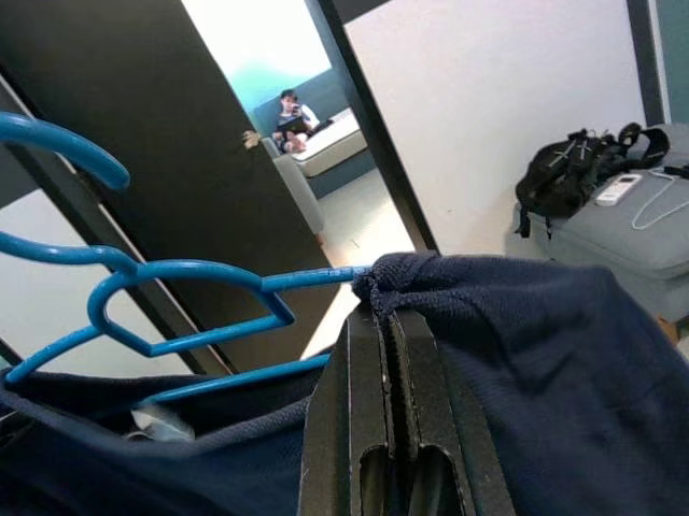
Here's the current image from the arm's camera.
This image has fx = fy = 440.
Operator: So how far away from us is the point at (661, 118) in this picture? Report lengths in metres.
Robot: It's about 1.216m away.
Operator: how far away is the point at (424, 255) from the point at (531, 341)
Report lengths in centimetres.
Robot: I'd say 3.8cm.
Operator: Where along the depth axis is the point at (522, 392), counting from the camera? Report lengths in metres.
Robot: Roughly 0.115m.
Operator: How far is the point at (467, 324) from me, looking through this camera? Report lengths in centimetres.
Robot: Approximately 10.9cm.
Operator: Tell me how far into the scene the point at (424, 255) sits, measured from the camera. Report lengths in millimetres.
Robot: The depth is 119mm.
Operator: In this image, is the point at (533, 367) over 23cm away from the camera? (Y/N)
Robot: N
